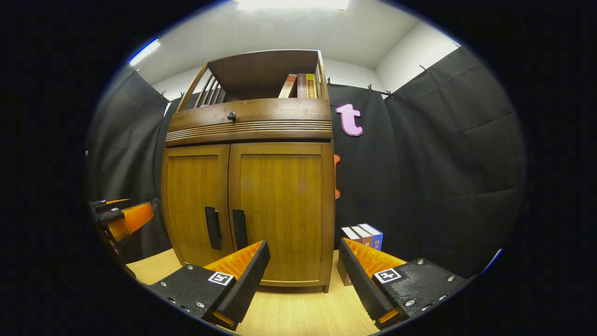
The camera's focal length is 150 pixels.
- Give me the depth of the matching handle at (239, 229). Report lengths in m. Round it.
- 0.35 metres
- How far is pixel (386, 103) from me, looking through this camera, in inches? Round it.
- 42 inches
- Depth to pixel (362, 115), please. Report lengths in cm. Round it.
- 99 centimetres
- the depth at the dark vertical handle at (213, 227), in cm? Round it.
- 33 centimetres
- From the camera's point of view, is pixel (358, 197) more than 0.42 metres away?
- yes
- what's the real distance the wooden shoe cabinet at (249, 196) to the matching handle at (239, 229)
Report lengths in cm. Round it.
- 11 centimetres
